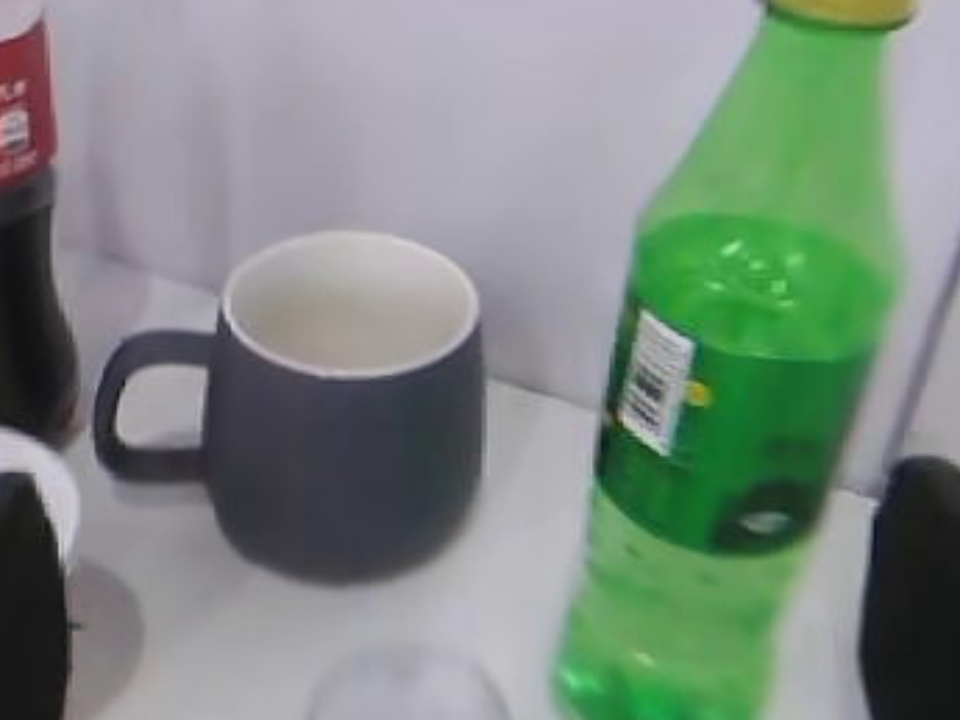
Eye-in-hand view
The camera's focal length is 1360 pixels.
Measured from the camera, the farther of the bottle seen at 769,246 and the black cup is the black cup.
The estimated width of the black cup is 11.9cm.
